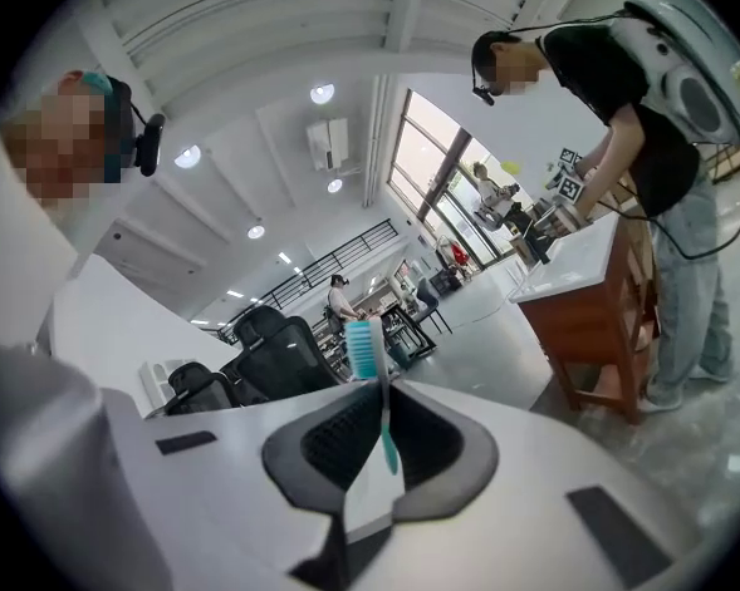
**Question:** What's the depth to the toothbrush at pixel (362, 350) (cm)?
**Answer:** 9.9 cm.

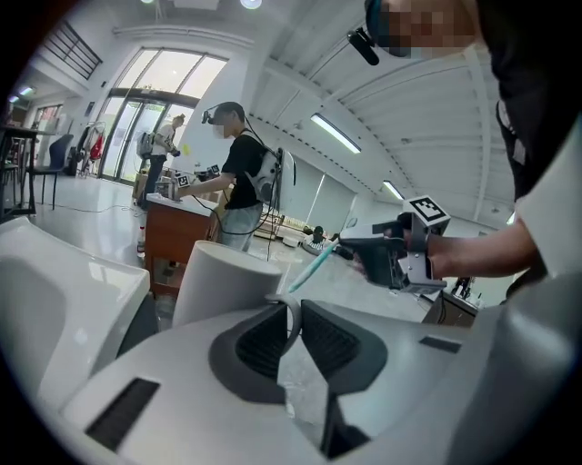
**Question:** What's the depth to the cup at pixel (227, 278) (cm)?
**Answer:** 8.1 cm.

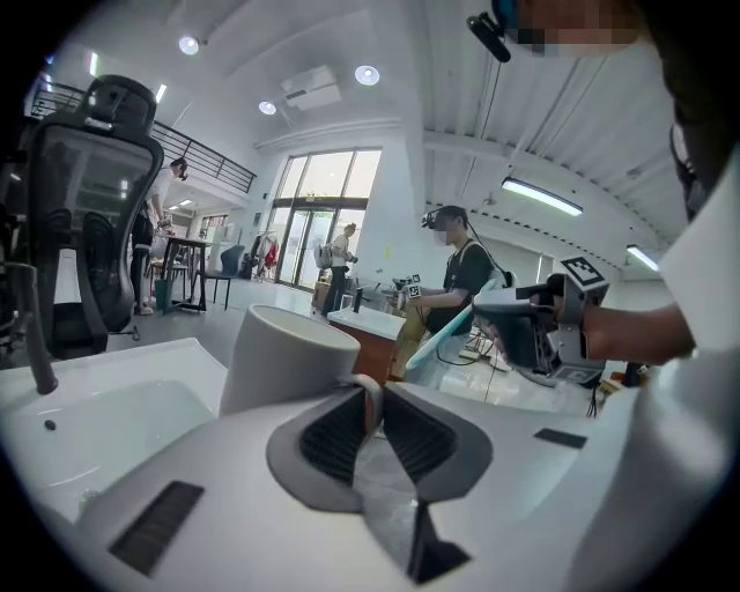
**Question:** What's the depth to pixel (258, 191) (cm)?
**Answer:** 472.5 cm.

